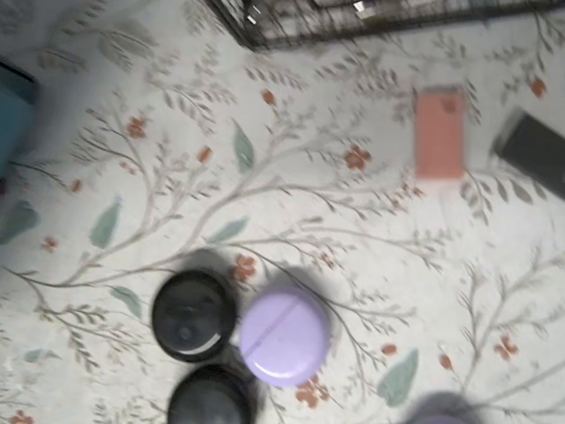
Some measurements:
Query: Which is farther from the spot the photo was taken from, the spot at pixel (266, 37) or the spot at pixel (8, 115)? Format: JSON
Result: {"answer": "spot at pixel (266, 37)"}
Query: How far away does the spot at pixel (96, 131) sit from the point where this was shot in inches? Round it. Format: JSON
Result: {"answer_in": 11}
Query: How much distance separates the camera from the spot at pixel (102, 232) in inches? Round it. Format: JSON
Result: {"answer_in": 11}
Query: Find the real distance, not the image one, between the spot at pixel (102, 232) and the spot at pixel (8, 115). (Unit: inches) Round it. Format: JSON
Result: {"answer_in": 4}
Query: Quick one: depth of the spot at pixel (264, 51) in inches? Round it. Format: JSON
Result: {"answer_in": 10}
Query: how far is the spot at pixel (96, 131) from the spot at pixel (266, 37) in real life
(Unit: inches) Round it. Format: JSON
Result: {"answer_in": 5}
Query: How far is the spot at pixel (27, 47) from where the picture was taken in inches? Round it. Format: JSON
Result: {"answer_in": 12}
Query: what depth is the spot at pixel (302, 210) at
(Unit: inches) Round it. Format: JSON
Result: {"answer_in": 10}
